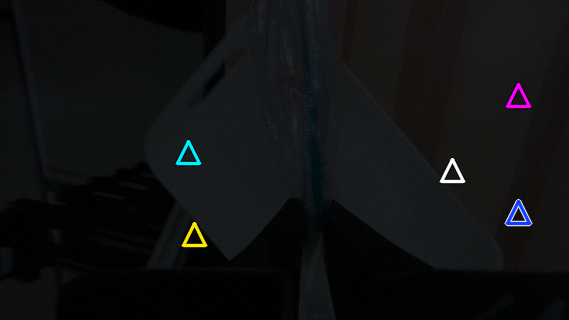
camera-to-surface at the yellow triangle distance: 23.7 cm
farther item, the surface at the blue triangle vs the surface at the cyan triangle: the surface at the blue triangle
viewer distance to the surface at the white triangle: 21.3 cm
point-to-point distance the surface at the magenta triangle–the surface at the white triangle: 6.4 cm
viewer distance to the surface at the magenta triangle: 19.0 cm
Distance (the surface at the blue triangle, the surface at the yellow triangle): 24.7 cm
